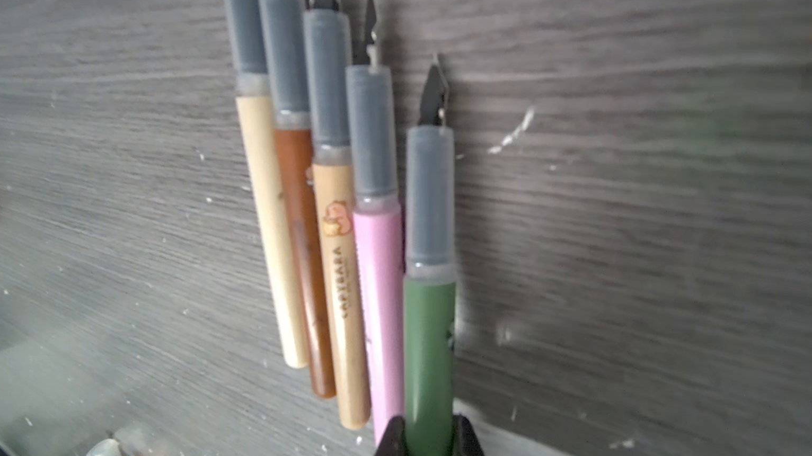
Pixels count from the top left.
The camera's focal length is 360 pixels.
Q: In the wrist camera image, what side-to-side and up-down translation aligns the tool tip with the olive pen at pixel (430, 280), in mm? Number only. Count right and up as positive.
A: (-2, 44)
